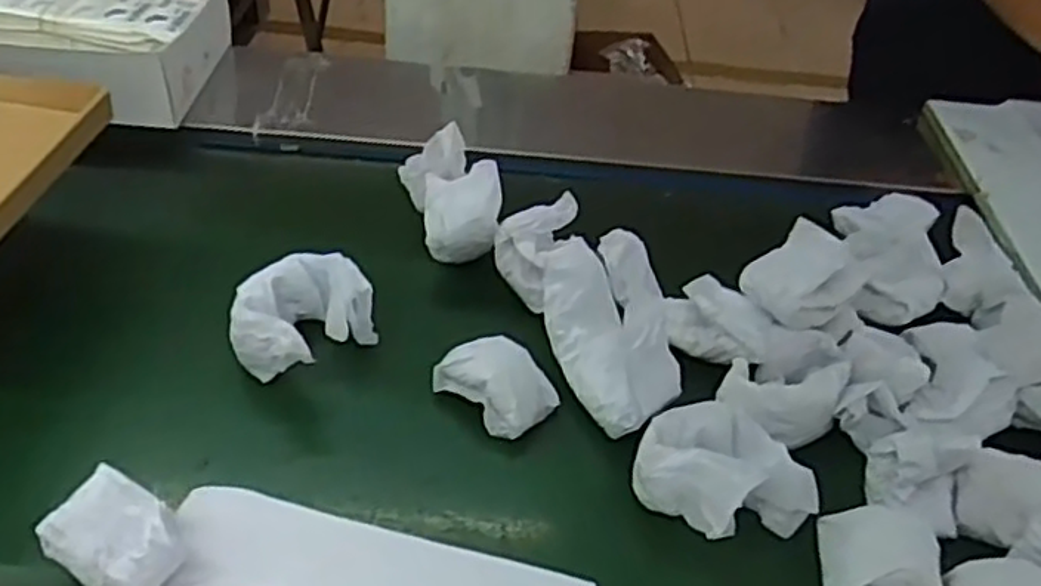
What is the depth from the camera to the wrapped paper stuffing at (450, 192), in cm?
96.8
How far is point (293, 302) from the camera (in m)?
0.822
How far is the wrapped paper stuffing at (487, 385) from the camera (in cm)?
83.7
